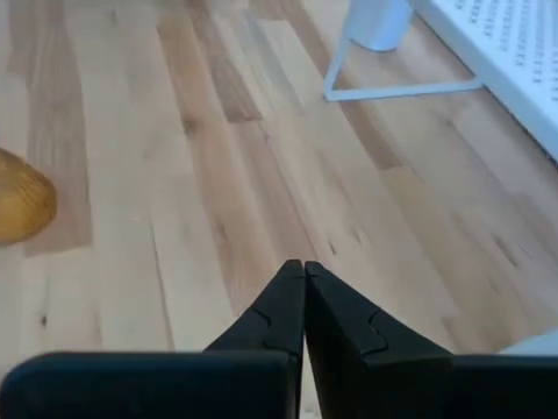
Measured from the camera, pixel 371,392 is 55 millimeters away.
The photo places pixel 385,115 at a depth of 424 millimeters.
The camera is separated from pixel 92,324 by 241 millimeters.
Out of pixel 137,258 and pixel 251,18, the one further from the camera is pixel 251,18.
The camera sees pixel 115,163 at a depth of 318 millimeters.
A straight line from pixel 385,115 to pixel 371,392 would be 405 millimeters long.
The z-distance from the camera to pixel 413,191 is 364 millimeters.
